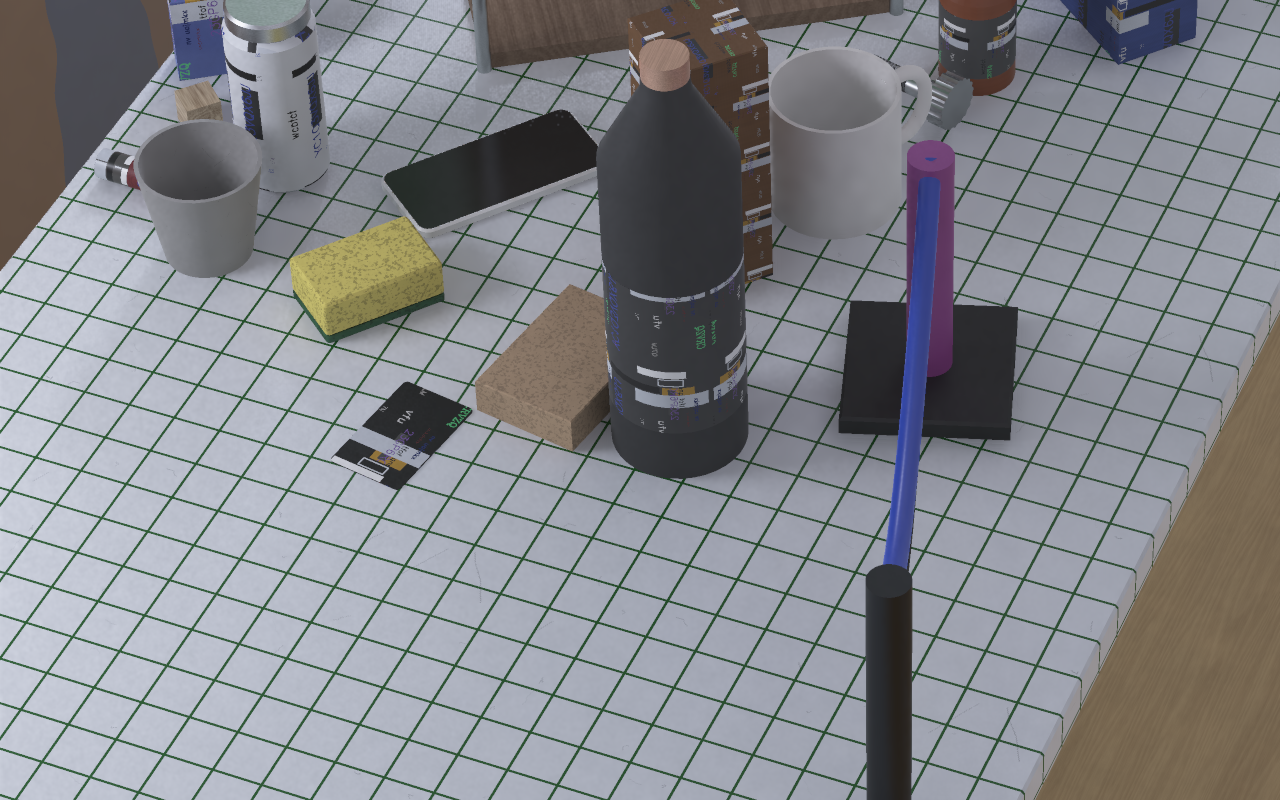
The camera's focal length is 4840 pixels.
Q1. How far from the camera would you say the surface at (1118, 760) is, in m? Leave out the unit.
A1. 3.98

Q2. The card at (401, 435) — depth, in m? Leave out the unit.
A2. 3.11

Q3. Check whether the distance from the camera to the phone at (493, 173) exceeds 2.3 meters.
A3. Yes

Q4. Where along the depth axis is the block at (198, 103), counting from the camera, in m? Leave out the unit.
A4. 3.32

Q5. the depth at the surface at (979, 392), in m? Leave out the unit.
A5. 3.09

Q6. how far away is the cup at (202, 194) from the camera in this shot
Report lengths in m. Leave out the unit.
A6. 3.25

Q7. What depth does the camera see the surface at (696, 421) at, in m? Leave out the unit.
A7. 3.04

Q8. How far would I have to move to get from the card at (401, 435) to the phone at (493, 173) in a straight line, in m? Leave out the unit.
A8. 0.25

